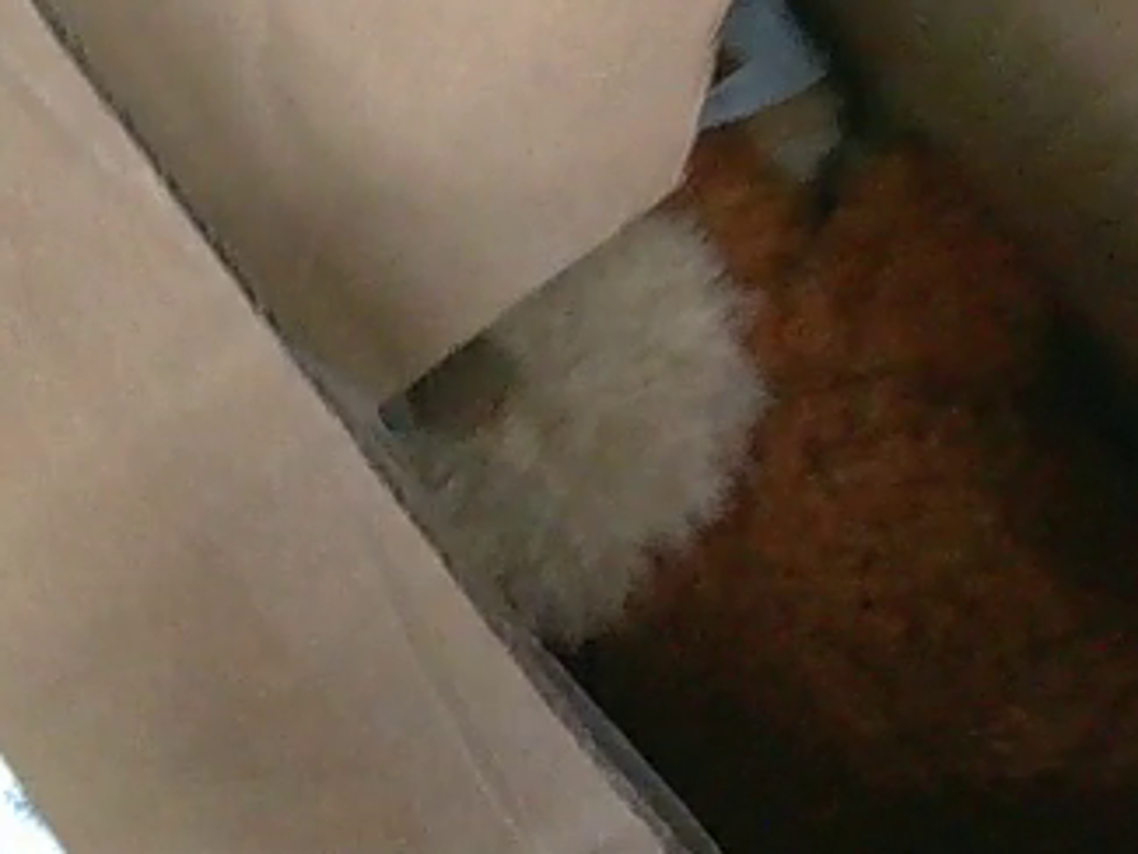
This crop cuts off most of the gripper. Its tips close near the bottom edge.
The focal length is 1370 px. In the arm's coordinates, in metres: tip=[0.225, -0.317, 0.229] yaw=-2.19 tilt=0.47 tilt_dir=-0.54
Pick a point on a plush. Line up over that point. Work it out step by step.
Plush: pixel (926, 554)
Where the gripper would land: (621, 743)
Gap right in the image: about 0.042 m
Gap up in the image: about 0.004 m
Image right, in the arm's axes = (cos(yaw), sin(yaw)) = (cos(-2.19), sin(-2.19)) = (-0.580, -0.814)
Image up, in the arm's axes = (-sin(yaw), cos(yaw)) = (0.814, -0.580)
Move = gap right * image right + gap up * image up = 0.042 * (-0.580, -0.814) + 0.004 * (0.814, -0.580) = (-0.021, -0.037) m
New position = tip + move = (0.225, -0.317) + (-0.021, -0.037) = (0.204, -0.354) m
Length of the move = sqrt((-0.021)^2 + (-0.037)^2) = 0.043 m
Lined up to begin with (within 0.02 m)? 0.043 >= 0.02, so no
